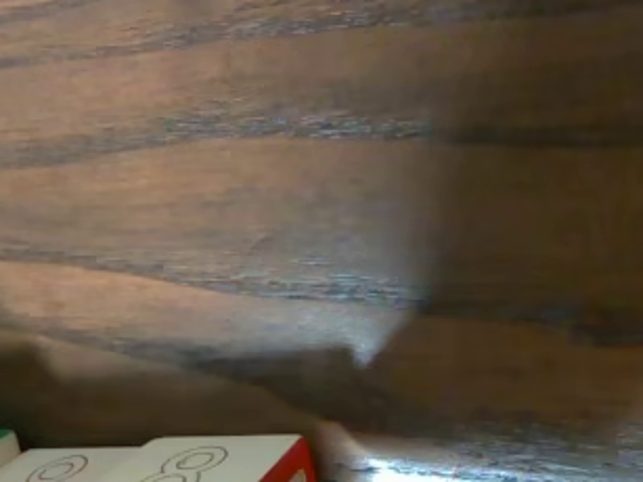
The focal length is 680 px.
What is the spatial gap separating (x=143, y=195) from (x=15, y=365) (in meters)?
0.047

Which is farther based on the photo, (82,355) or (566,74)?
(82,355)

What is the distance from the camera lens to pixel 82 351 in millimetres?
123

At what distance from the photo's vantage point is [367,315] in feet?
0.339

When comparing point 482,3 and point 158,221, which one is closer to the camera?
point 482,3

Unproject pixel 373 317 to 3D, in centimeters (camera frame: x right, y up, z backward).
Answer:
(0.8, -1.2, -10.3)

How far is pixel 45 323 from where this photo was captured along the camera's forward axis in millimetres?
125

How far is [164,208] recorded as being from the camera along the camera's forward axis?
11.3 cm

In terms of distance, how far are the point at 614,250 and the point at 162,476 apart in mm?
72

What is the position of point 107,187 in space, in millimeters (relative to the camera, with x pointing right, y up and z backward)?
(-37, 9, -116)

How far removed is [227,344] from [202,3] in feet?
0.177

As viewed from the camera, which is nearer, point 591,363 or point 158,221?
point 591,363

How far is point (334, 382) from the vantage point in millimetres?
107

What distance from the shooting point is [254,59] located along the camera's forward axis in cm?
10.4

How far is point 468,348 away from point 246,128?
1.85 inches

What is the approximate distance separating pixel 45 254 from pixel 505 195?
8.1 cm

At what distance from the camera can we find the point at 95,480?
103mm

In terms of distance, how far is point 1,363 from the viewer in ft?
0.429

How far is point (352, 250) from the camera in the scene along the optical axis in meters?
0.103

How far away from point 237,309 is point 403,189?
3.4cm

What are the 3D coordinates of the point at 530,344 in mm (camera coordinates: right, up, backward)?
(29, -15, -96)
